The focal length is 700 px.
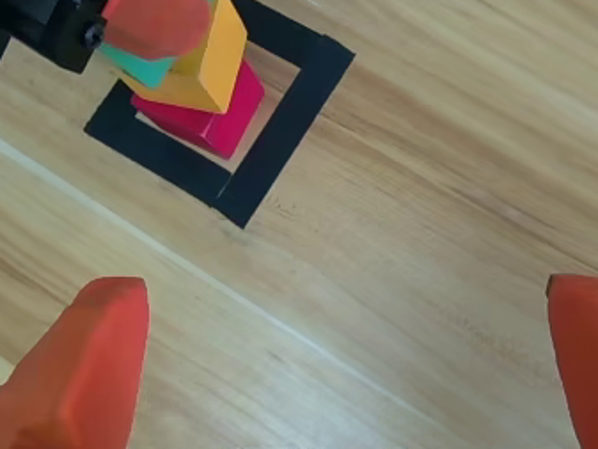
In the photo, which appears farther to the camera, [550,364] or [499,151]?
[499,151]

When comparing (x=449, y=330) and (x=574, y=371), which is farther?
(x=449, y=330)

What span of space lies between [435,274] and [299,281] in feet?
0.210

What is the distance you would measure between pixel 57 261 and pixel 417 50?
0.208 meters

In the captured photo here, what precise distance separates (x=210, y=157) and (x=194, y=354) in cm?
9.7

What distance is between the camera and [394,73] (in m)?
0.340

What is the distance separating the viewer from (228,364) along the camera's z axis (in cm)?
32.9

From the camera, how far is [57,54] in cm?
15.9

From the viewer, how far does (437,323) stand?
315 millimetres

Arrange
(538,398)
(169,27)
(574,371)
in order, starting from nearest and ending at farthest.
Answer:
(574,371) < (169,27) < (538,398)

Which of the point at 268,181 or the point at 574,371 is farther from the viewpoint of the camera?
the point at 268,181

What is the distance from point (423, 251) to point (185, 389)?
0.131m

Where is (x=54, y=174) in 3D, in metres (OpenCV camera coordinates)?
(-0.126, -0.025, 0.363)

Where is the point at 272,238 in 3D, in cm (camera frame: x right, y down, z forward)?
(-1.3, 0.7, 33.7)

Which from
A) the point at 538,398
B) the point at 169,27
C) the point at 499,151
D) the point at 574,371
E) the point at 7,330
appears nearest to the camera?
the point at 574,371

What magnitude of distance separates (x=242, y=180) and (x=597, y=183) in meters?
0.167

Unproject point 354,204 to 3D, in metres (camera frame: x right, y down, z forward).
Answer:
(0.026, -0.009, 0.332)

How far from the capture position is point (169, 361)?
0.335 meters

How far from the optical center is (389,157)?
33.3 cm

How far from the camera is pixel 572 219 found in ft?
1.027

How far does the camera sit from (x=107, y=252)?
0.350 meters

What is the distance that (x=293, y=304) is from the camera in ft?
1.079

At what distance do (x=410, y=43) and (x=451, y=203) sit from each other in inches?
3.22
